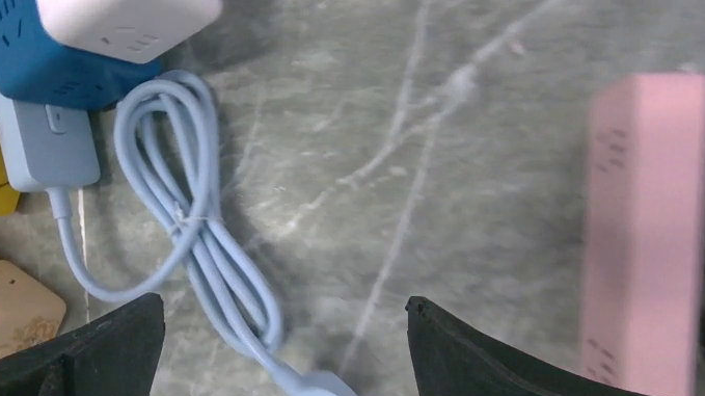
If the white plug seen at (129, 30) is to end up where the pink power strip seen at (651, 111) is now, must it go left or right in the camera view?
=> Right
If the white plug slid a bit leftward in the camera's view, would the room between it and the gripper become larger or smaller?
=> Larger
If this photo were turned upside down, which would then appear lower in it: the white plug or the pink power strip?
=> The white plug
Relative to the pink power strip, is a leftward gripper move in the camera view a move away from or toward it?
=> Away from
